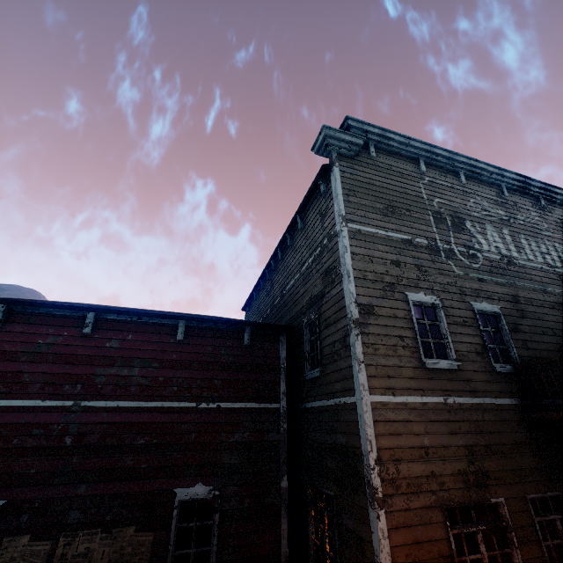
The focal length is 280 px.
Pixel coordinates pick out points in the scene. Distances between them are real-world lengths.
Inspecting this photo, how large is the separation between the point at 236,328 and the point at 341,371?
3292 millimetres

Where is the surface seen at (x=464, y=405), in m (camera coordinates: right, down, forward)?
(3.80, 2.56, 5.84)

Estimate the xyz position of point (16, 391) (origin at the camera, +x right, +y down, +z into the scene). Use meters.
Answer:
(-5.59, 2.33, 5.94)

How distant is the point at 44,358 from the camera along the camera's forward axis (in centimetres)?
634

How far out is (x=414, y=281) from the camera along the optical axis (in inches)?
273

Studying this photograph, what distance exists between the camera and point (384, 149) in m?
9.02

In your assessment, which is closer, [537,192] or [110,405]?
[110,405]

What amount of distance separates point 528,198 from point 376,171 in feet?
22.9

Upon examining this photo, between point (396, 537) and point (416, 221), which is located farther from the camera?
point (416, 221)

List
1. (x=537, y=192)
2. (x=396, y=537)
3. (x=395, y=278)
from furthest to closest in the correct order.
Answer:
(x=537, y=192), (x=395, y=278), (x=396, y=537)

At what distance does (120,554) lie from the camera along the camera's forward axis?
5.39m

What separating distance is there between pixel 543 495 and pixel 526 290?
5.19 metres

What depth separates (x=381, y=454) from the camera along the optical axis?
4879 mm

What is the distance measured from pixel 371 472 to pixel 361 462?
292 millimetres

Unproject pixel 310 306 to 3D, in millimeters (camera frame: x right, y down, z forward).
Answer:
(839, 714, 8016)

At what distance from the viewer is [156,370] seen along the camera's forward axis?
22.7ft

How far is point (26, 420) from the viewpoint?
5805mm

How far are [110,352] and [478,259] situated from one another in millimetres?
10170

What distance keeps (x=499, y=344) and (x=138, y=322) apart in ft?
44.2

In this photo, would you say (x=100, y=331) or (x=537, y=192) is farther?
(x=537, y=192)

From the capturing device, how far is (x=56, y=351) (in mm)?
6461

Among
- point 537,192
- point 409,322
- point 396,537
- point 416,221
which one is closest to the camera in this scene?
point 396,537

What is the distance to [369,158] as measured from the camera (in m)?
8.56
